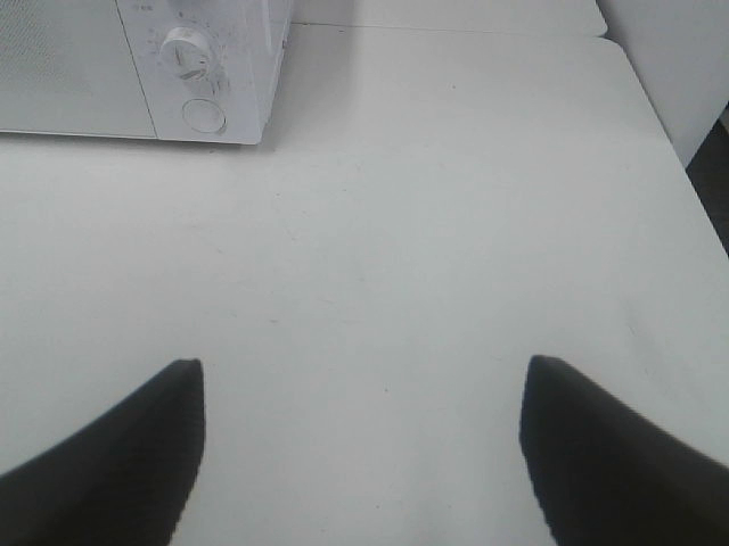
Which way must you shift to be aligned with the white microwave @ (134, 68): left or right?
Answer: left
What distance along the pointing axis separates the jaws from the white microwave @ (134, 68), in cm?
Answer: 38.5 centimetres
